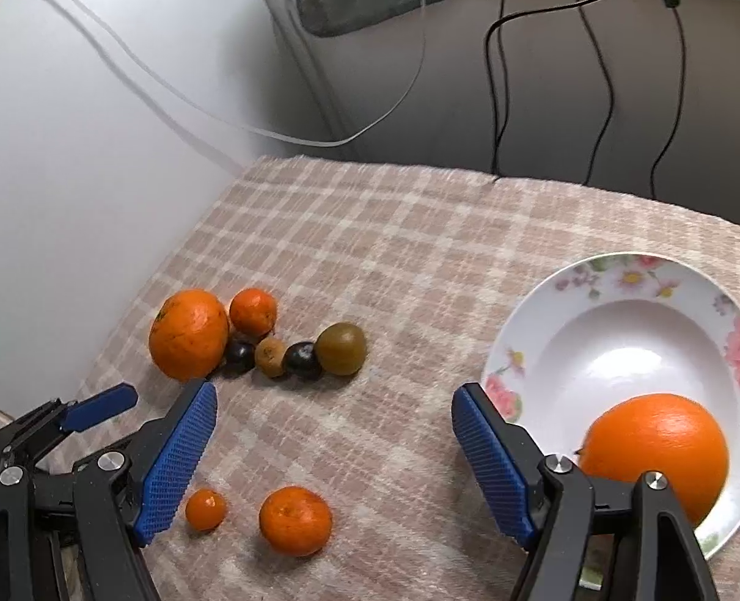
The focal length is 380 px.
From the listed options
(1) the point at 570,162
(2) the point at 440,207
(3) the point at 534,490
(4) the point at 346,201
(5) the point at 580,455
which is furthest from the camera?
(1) the point at 570,162

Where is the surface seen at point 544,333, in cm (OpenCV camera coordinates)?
(9.7, 1.8, 19.2)

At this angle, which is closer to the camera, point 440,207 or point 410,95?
point 440,207

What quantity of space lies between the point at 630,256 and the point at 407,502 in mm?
189

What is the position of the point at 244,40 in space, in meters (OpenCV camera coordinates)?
(-0.161, -0.352, 0.400)

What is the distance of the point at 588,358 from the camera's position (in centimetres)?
18.8

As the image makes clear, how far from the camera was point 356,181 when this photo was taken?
1.215 feet

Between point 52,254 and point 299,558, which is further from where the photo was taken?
point 52,254

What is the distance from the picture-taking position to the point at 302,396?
24.4cm

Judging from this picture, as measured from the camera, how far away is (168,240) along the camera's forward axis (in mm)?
410

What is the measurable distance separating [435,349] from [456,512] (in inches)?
4.05

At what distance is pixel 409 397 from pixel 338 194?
227mm

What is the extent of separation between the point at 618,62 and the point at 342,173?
329 mm

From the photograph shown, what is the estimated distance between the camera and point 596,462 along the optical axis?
0.392 ft

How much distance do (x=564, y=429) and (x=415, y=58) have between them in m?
0.424

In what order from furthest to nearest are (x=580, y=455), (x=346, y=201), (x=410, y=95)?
(x=410, y=95)
(x=346, y=201)
(x=580, y=455)

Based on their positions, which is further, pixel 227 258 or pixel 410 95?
pixel 410 95

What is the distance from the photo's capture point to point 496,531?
157 millimetres

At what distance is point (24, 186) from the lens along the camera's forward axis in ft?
0.797

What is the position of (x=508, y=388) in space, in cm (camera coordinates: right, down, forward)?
(7.1, 4.4, 17.9)

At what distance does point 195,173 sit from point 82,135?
15.8 centimetres

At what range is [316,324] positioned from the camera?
0.279m

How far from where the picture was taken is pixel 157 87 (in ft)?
1.090
